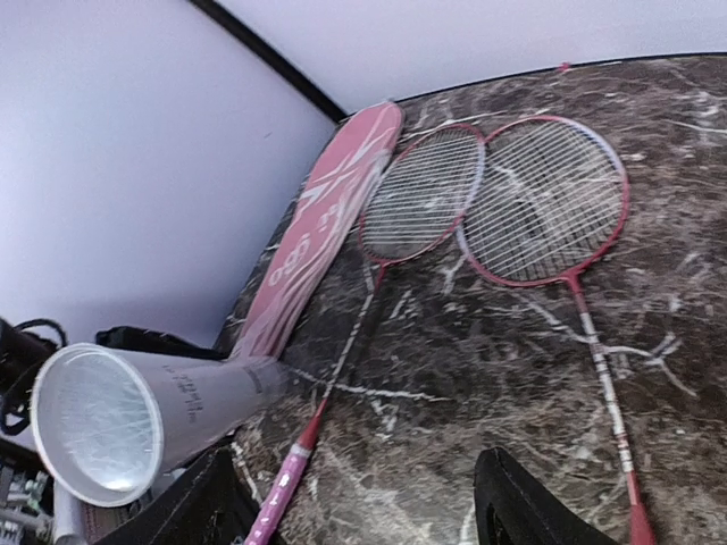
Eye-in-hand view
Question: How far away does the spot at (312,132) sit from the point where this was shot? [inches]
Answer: It's 34.5 in away.

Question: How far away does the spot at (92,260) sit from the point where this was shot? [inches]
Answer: It's 24.2 in away.

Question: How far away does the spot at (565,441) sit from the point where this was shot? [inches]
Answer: It's 9.9 in away.

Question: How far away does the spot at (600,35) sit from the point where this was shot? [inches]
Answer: It's 14.8 in away.

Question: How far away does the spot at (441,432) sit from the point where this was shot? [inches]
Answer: It's 13.1 in away.

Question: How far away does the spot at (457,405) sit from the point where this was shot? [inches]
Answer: It's 13.2 in away.

